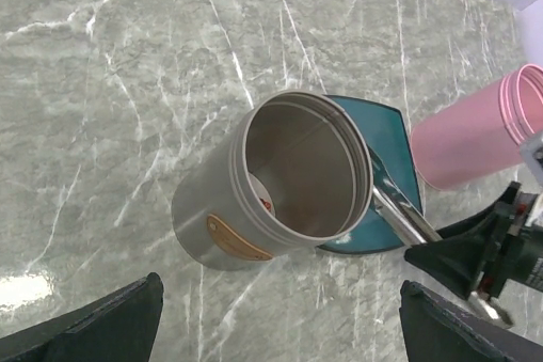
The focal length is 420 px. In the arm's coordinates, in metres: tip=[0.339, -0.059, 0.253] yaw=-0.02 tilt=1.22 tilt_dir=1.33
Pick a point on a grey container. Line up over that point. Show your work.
Grey container: pixel (296, 153)
Going straight down, the gripper lands at: (142, 325)
Error right in the image: about 0.094 m
Error up in the image: about 0.145 m
Image right, in the arm's axes = (cos(yaw), sin(yaw)) = (cos(-0.02), sin(-0.02)) = (1.000, -0.020)
Image up, in the arm's axes = (-sin(yaw), cos(yaw)) = (0.020, 1.000)
Move = error right * image right + error up * image up = 0.094 * (1.000, -0.020) + 0.145 * (0.020, 1.000) = (0.097, 0.143) m
Goal = tip + move = (0.339, -0.059) + (0.097, 0.143) = (0.436, 0.084) m
Distance to move = sqrt(0.097^2 + 0.143^2) = 0.173 m
Lined up already (within 0.02 m)? 0.173 >= 0.02, so no
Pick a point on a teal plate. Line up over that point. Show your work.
Teal plate: pixel (379, 123)
Going straight down, the gripper lands at: (142, 325)
Error right in the image: about 0.251 m
Error up in the image: about 0.257 m
Image right, in the arm's axes = (cos(yaw), sin(yaw)) = (cos(-0.02), sin(-0.02)) = (1.000, -0.020)
Image up, in the arm's axes = (-sin(yaw), cos(yaw)) = (0.020, 1.000)
Move = error right * image right + error up * image up = 0.251 * (1.000, -0.020) + 0.257 * (0.020, 1.000) = (0.256, 0.252) m
Goal = tip + move = (0.339, -0.059) + (0.256, 0.252) = (0.595, 0.193) m
Distance to move = sqrt(0.256^2 + 0.252^2) = 0.359 m
Lined up already (within 0.02 m)? 0.359 >= 0.02, so no
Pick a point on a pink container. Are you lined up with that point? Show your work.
Pink container: pixel (472, 140)
Going straight down, the gripper lands at: (142, 325)
Error right in the image: about 0.333 m
Error up in the image: about 0.225 m
Image right, in the arm's axes = (cos(yaw), sin(yaw)) = (cos(-0.02), sin(-0.02)) = (1.000, -0.020)
Image up, in the arm's axes = (-sin(yaw), cos(yaw)) = (0.020, 1.000)
Move = error right * image right + error up * image up = 0.333 * (1.000, -0.020) + 0.225 * (0.020, 1.000) = (0.338, 0.218) m
Goal = tip + move = (0.339, -0.059) + (0.338, 0.218) = (0.677, 0.159) m
Distance to move = sqrt(0.338^2 + 0.218^2) = 0.402 m
Lined up (within 0.02 m)? 0.402 >= 0.02, so no
